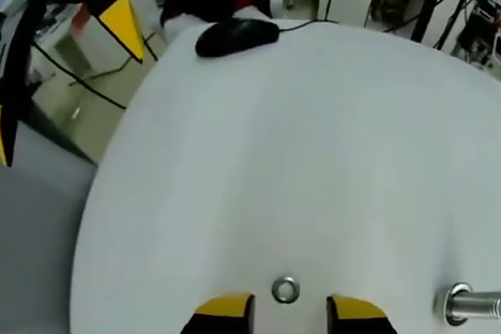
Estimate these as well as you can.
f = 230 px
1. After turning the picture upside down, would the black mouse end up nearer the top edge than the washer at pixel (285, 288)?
no
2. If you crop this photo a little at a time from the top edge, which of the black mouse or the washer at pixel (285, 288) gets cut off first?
the black mouse
